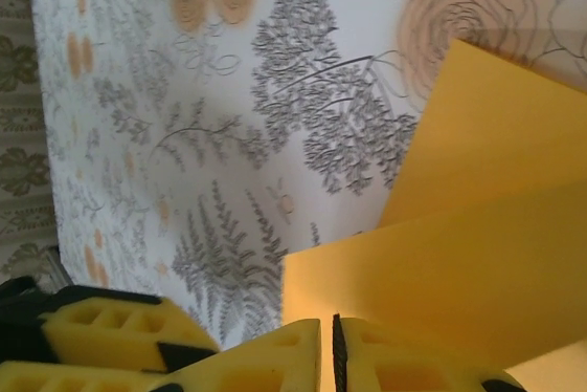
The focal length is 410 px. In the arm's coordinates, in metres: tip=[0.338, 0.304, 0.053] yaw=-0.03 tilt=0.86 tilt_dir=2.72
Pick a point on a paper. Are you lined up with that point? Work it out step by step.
Paper: pixel (512, 243)
Spot straight below the gripper: (427, 286)
Error right in the picture ~ 0.031 m
Error up in the picture ~ 0.024 m
Picture right, in the arm's axes = (cos(yaw), sin(yaw)) = (cos(-0.03), sin(-0.03)) = (1.000, -0.030)
Picture up, in the arm's axes = (-sin(yaw), cos(yaw)) = (0.030, 1.000)
Move = error right * picture right + error up * picture up = 0.031 * (1.000, -0.030) + 0.024 * (0.030, 1.000) = (0.032, 0.023) m
Goal = tip + move = (0.338, 0.304) + (0.032, 0.023) = (0.370, 0.327) m
Distance to move = sqrt(0.032**2 + 0.023**2) = 0.039 m
Lined up (within 0.02 m)? 0.039 >= 0.02, so no
